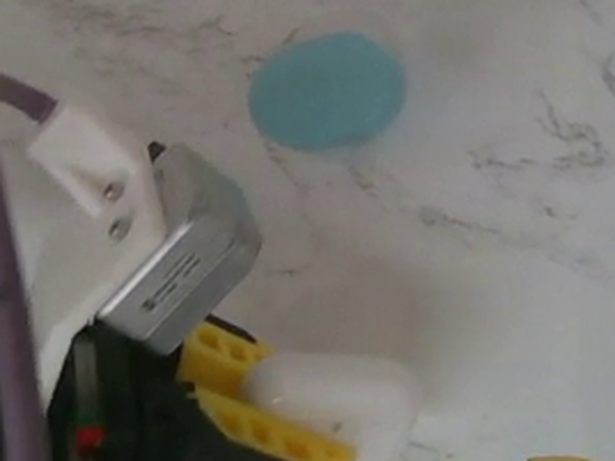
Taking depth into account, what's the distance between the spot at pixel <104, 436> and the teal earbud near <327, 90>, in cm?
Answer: 17.2 cm.
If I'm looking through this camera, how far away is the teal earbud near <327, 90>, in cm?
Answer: 35.1 cm.
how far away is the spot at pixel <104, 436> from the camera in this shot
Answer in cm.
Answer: 22.8 cm.
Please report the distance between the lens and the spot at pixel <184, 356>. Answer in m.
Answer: 0.282 m.
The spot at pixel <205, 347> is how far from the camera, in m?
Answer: 0.290 m.
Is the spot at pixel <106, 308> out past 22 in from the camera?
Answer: No.
